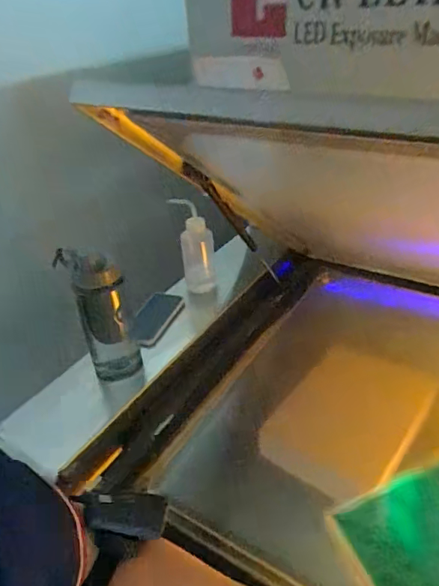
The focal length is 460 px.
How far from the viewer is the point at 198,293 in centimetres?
110.2

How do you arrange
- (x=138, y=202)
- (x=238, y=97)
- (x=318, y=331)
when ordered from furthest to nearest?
(x=318, y=331) > (x=138, y=202) > (x=238, y=97)

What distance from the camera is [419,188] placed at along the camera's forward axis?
3.583 feet

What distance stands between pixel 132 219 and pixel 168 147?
54.6 centimetres

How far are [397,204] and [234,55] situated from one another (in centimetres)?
54.6

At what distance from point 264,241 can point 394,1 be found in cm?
57.2

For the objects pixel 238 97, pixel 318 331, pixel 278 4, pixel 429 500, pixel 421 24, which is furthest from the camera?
pixel 318 331

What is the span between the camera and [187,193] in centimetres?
100.5

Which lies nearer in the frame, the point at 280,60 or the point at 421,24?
the point at 421,24

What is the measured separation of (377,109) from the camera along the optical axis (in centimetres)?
79.3

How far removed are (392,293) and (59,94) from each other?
87.2 cm

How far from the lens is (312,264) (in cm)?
121.0

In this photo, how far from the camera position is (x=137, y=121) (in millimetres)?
533

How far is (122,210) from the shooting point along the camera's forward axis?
111.2cm

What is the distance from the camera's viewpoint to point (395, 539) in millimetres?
609

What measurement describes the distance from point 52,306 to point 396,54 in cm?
70.9

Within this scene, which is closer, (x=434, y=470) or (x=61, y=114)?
(x=434, y=470)

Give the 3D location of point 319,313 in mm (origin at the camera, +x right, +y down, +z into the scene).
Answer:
(263, 54, 1201)

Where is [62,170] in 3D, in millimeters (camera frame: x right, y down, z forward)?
(-360, -281, 1050)

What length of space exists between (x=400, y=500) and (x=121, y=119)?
2.013 feet

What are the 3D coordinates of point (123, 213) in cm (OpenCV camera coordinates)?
(-23.7, -19.4, 112.5)

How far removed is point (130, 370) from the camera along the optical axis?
85.4cm

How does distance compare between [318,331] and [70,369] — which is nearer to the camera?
[70,369]
